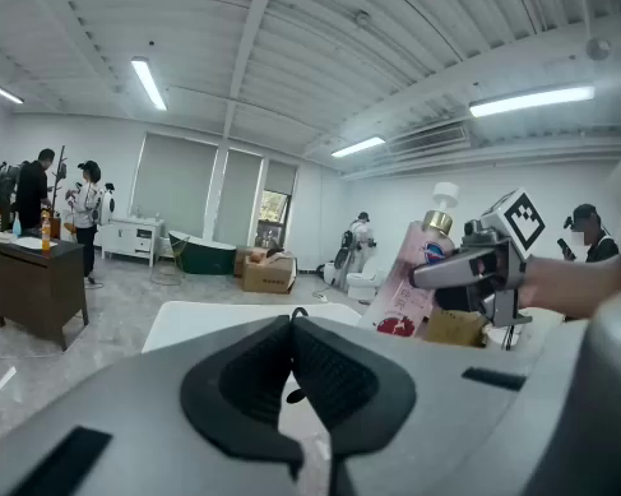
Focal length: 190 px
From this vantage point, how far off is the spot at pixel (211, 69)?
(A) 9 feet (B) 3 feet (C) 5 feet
C
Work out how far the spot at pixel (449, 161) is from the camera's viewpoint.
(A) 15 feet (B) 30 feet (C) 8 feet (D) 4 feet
C
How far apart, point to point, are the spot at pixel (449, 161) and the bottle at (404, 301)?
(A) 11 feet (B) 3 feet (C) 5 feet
A
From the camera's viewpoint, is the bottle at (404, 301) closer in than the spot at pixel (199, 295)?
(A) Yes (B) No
A
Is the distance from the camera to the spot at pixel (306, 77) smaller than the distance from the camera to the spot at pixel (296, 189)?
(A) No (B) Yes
B
